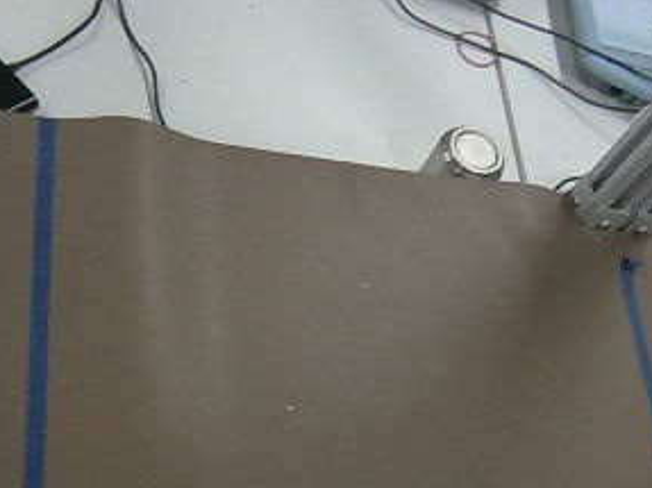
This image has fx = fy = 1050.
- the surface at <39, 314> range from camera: 581mm
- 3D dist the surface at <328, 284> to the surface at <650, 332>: 234mm
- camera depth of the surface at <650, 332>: 720mm
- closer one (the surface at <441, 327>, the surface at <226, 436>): the surface at <226, 436>
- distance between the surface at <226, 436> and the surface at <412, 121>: 412mm
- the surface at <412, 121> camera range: 907mm
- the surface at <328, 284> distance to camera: 654mm
